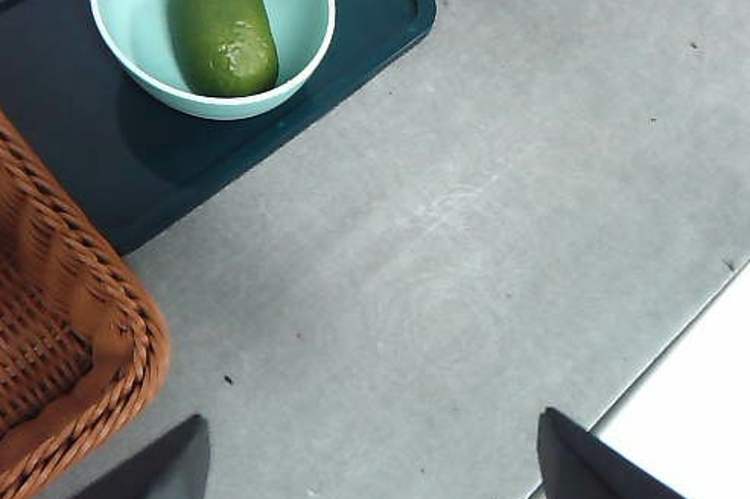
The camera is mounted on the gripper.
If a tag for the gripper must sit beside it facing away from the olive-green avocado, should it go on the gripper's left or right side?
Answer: right
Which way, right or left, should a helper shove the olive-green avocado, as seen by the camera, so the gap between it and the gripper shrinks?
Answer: right
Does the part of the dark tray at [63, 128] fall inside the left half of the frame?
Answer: yes
